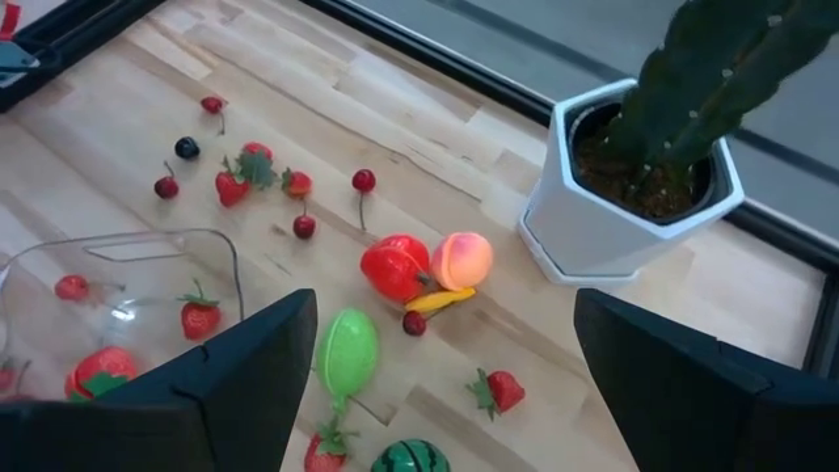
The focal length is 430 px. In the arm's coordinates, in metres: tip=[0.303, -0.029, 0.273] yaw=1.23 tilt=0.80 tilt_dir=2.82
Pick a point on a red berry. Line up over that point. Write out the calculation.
Red berry: pixel (414, 325)
Going straight down, the gripper lands at: (439, 395)
Gap right in the image ~ -0.020 m
Gap up in the image ~ 0.057 m
Image right, in the arm's axes = (cos(yaw), sin(yaw)) = (cos(1.23), sin(1.23)) = (0.334, 0.942)
Image up, in the arm's axes = (-sin(yaw), cos(yaw)) = (-0.942, 0.334)
Move = gap right * image right + gap up * image up = -0.020 * (0.334, 0.942) + 0.057 * (-0.942, 0.334) = (-0.060, 0.000) m
New position = tip + move = (0.303, -0.029) + (-0.060, 0.000) = (0.243, -0.029) m
Length of the move = sqrt((-0.060)**2 + 0.000**2) = 0.060 m
Lined up already (within 0.02 m)? 0.060 >= 0.02, so no
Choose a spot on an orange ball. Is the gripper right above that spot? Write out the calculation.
Orange ball: pixel (462, 260)
Going straight down, the gripper lands at: (439, 395)
Gap right in the image ~ 0.023 m
Gap up in the image ~ 0.110 m
Image right, in the arm's axes = (cos(yaw), sin(yaw)) = (cos(1.23), sin(1.23)) = (0.334, 0.942)
Image up, in the arm's axes = (-sin(yaw), cos(yaw)) = (-0.942, 0.334)
Move = gap right * image right + gap up * image up = 0.023 * (0.334, 0.942) + 0.110 * (-0.942, 0.334) = (-0.096, 0.058) m
New position = tip + move = (0.303, -0.029) + (-0.096, 0.058) = (0.207, 0.029) m
Length of the move = sqrt((-0.096)**2 + 0.058**2) = 0.112 m
Lined up (within 0.02 m)? 0.112 >= 0.02, so no
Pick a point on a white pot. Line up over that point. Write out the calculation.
White pot: pixel (593, 243)
Going straight down, the gripper lands at: (439, 395)
Gap right in the image ~ 0.121 m
Gap up in the image ~ 0.104 m
Image right, in the arm's axes = (cos(yaw), sin(yaw)) = (cos(1.23), sin(1.23)) = (0.334, 0.942)
Image up, in the arm's axes = (-sin(yaw), cos(yaw)) = (-0.942, 0.334)
Move = gap right * image right + gap up * image up = 0.121 * (0.334, 0.942) + 0.104 * (-0.942, 0.334) = (-0.058, 0.149) m
New position = tip + move = (0.303, -0.029) + (-0.058, 0.149) = (0.245, 0.120) m
Length of the move = sqrt((-0.058)**2 + 0.149**2) = 0.160 m
Lined up already (within 0.02 m)? 0.160 >= 0.02, so no
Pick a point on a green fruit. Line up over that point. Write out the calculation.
Green fruit: pixel (348, 349)
Going straight down, the gripper lands at: (439, 395)
Gap right in the image ~ -0.073 m
Gap up in the image ~ 0.032 m
Image right, in the arm's axes = (cos(yaw), sin(yaw)) = (cos(1.23), sin(1.23)) = (0.334, 0.942)
Image up, in the arm's axes = (-sin(yaw), cos(yaw)) = (-0.942, 0.334)
Move = gap right * image right + gap up * image up = -0.073 * (0.334, 0.942) + 0.032 * (-0.942, 0.334) = (-0.055, -0.058) m
New position = tip + move = (0.303, -0.029) + (-0.055, -0.058) = (0.248, -0.087) m
Length of the move = sqrt((-0.055)**2 + (-0.058)**2) = 0.080 m
Lined up already (within 0.02 m)? 0.080 >= 0.02, so no
